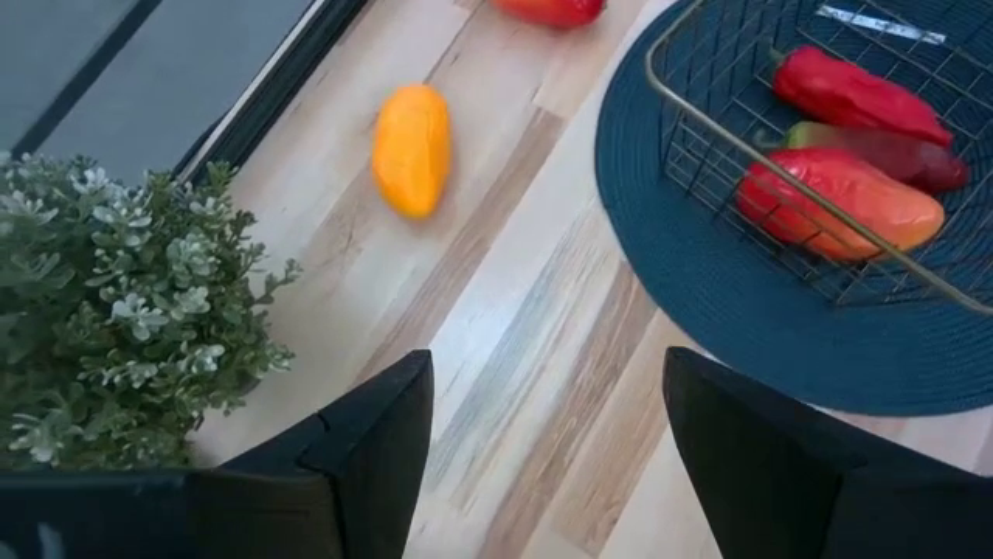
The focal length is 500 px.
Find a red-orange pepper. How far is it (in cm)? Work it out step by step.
Location: (840, 93)
Endpoints: (854, 127), (877, 76)
Size in pixels = sqrt((877 - 854)^2 + (127 - 76)^2) = 56 px
True size ≈ 4.1 cm
Depth = focal length * true size / size in pixels = 500 * 4.1 / 56 = 36.6 cm
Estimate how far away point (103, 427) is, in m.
0.21
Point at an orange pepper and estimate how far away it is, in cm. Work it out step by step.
Location: (411, 149)
Endpoints: (375, 145), (448, 156)
Size in pixels = sqrt((448 - 375)^2 + (156 - 145)^2) = 74 px
True size ≈ 5.5 cm
Depth = focal length * true size / size in pixels = 500 * 5.5 / 74 = 37.2 cm
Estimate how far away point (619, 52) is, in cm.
42.9
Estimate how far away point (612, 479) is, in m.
0.34
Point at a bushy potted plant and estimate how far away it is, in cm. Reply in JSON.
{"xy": [140, 348], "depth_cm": 22.4}
